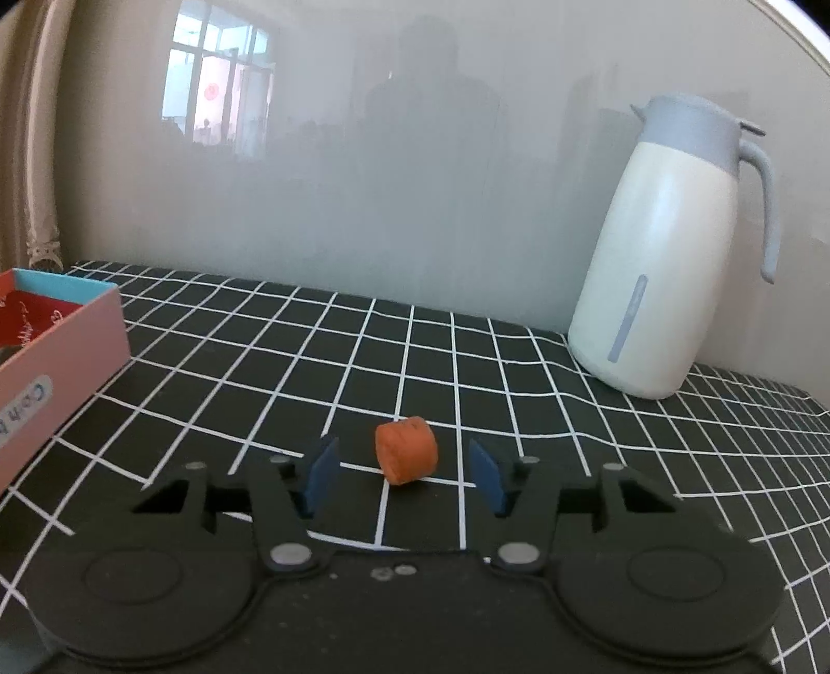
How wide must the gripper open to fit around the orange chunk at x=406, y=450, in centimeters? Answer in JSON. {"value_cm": 3.0}
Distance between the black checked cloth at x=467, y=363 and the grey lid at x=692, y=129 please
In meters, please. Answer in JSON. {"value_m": 0.271}
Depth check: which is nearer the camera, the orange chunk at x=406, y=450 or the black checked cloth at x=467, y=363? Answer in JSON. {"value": "orange chunk"}
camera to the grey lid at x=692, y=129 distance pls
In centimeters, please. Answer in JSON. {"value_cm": 19.9}
